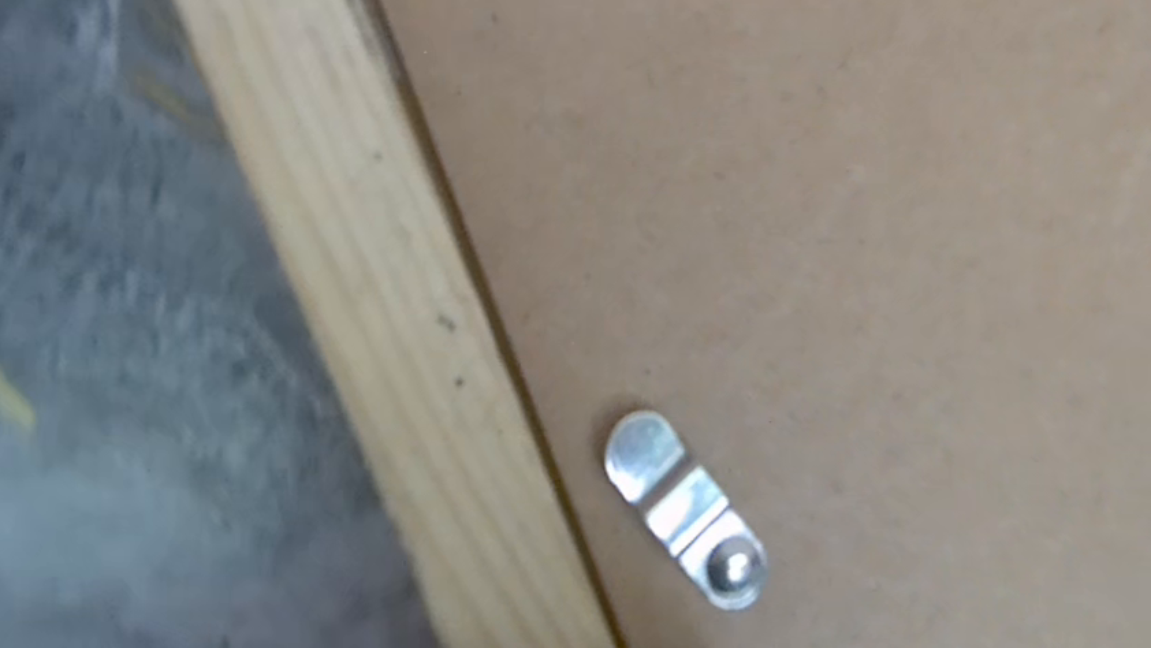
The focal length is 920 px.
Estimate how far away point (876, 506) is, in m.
0.105
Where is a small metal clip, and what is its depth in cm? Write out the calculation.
Location: (667, 486)
Edges: (617, 424), (756, 596)
Apparent size = √((756 - 617)² + (596 - 424)²) = 221 px
Physical size ≈ 2.4 cm
Depth = focal length · physical size / apparent size = 920 · 2.4 / 221 = 10.0 cm
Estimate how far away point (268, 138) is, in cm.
8.0
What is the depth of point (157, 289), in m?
0.094
